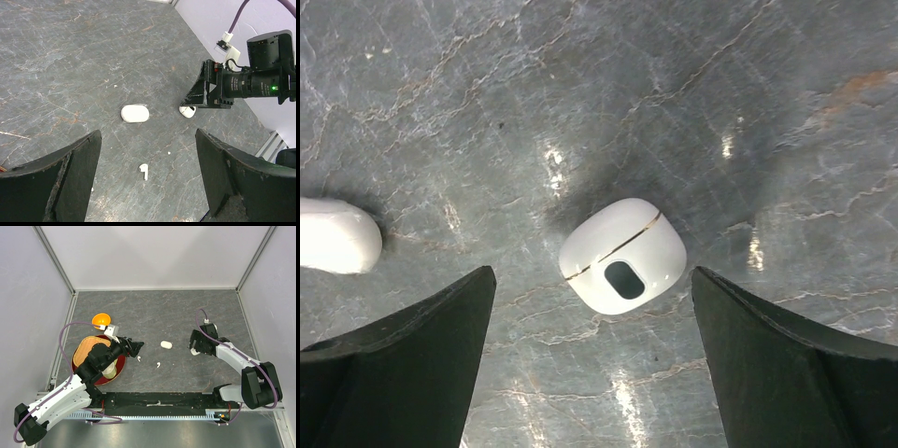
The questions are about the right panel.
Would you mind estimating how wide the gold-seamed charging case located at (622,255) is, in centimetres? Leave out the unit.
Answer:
5.2
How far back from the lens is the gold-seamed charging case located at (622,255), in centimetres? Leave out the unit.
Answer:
15.1
